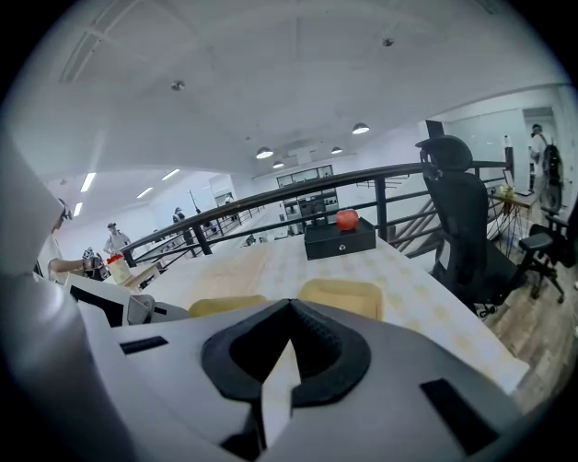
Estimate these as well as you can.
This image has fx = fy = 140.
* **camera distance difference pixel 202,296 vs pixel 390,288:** 14.2 cm
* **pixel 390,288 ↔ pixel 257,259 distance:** 49.3 cm
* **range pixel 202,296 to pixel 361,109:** 587.9 cm
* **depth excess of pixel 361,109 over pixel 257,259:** 284.1 cm
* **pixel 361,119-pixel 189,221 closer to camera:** Pixel 189,221
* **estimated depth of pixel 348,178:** 81.5 cm
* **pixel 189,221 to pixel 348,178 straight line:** 121.6 cm
